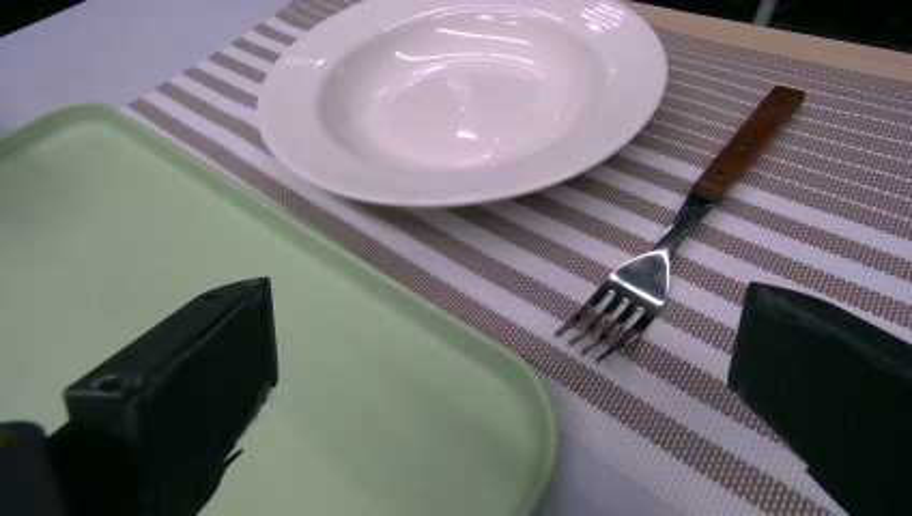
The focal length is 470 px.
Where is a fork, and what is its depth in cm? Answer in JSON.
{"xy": [674, 231], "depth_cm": 20.3}
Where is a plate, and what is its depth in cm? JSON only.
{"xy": [463, 91], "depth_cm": 27.8}
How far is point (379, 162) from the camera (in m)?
0.231
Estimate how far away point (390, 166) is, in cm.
22.9
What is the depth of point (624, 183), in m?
0.228
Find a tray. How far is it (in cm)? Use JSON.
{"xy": [323, 377], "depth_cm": 17.9}
